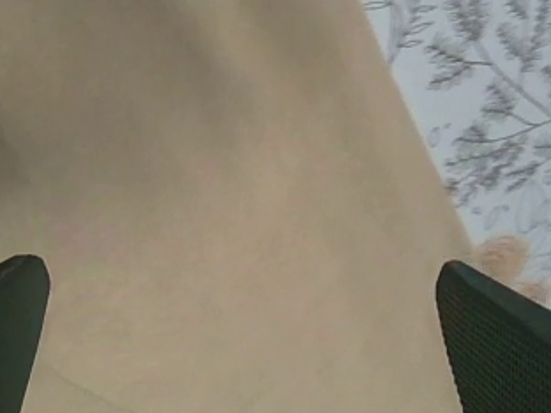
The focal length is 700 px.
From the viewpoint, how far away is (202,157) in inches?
7.53

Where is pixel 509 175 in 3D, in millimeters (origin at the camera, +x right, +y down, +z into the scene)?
(87, -12, 264)

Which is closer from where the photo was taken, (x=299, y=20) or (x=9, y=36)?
(x=9, y=36)

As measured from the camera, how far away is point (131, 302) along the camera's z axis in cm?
20.5

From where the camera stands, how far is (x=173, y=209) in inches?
7.69

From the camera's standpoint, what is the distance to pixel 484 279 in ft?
0.427

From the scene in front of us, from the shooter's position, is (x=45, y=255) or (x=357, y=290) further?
(x=357, y=290)

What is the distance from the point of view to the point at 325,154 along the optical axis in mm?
213

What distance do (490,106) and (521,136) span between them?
25mm

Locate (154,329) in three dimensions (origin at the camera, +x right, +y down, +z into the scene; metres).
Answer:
(-0.038, 0.038, 0.215)

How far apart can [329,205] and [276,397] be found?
8.3 cm

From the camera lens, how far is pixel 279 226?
21.9cm

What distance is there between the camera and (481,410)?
0.123m

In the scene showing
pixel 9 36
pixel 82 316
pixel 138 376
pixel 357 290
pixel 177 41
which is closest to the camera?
pixel 9 36

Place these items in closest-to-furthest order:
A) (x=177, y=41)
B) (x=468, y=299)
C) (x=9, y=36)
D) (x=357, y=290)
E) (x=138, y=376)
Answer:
(x=468, y=299) → (x=9, y=36) → (x=177, y=41) → (x=138, y=376) → (x=357, y=290)

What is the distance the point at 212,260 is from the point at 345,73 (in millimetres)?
69

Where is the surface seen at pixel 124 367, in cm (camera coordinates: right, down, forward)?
(-4.8, 5.1, 21.6)

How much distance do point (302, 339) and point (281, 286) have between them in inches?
1.18

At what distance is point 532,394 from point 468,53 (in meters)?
0.144

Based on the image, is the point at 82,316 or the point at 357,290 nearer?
the point at 82,316

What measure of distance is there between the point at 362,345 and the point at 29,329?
0.160 meters

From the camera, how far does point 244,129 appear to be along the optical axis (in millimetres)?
194

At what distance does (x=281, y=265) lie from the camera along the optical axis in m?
0.227
